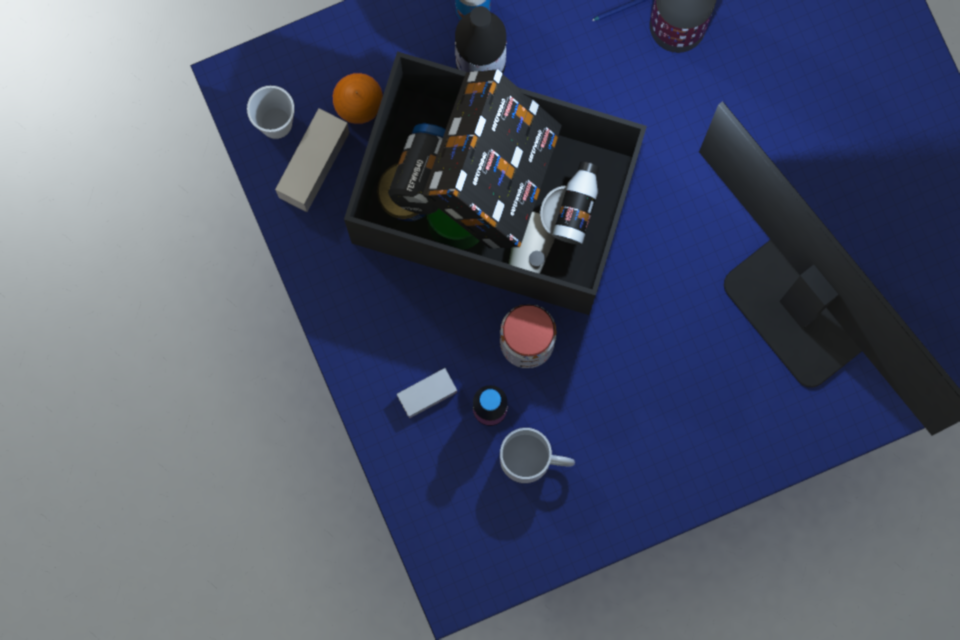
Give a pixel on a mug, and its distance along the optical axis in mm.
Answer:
(528, 455), 4007 mm

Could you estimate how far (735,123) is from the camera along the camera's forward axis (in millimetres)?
3599

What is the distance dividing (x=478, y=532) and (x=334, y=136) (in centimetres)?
63.6

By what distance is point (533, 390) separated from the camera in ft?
13.202

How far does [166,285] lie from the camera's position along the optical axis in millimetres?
4770

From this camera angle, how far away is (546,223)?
13.050 ft

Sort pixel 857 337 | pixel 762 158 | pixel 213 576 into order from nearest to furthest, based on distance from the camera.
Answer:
pixel 762 158 → pixel 857 337 → pixel 213 576

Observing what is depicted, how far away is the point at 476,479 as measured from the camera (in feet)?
13.145

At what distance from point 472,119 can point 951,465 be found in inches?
53.93

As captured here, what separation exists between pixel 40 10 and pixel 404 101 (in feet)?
3.434

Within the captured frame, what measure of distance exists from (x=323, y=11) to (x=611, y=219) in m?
0.551

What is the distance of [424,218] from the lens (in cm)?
405.6

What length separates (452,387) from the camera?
3.993 m

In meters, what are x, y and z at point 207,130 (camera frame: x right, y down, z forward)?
(-0.494, -0.344, 4.807)

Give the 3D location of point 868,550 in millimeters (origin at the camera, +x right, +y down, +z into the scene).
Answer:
(690, 409, 4707)

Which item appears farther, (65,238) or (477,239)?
(65,238)

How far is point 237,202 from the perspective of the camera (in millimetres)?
4790

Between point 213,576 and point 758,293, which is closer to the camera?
point 758,293

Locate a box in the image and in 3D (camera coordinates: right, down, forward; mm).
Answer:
(492,159), at (18, -231, 3812)
